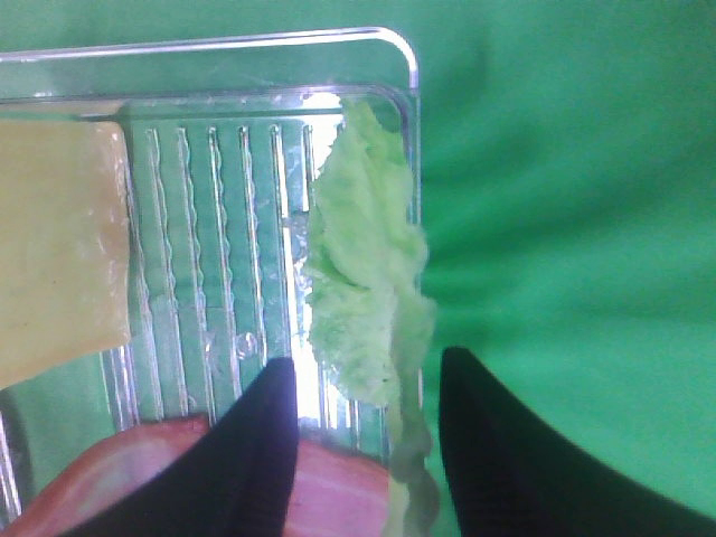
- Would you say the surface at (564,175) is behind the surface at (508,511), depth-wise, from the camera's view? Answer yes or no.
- yes
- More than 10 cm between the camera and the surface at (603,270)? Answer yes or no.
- yes
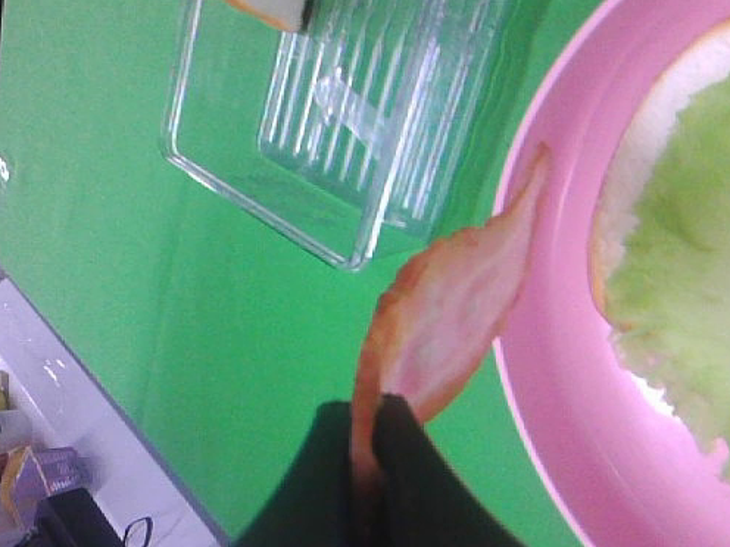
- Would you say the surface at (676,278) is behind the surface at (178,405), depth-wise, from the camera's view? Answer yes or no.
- no
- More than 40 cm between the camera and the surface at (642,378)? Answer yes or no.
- no
